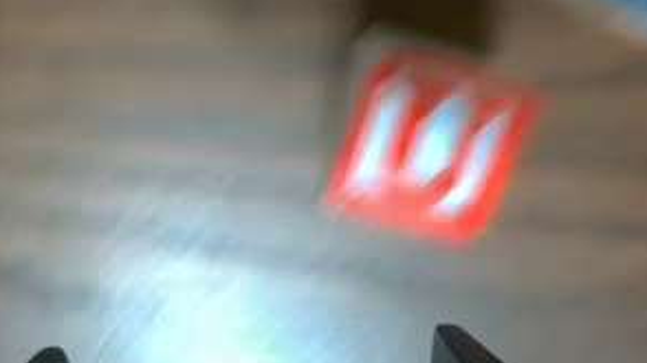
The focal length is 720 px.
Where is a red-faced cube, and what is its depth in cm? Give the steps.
Position in the image: (439, 117)
Edge pixels: (347, 119), (513, 165)
Apparent size = sqrt((513 - 347)^2 + (165 - 119)^2) = 172 px
Actual size ≈ 3.1 cm
Depth = focal length * actual size / apparent size = 720 * 3.1 / 172 = 13.0 cm
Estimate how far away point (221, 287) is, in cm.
17.4
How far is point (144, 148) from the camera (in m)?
0.17
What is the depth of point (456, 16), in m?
0.15
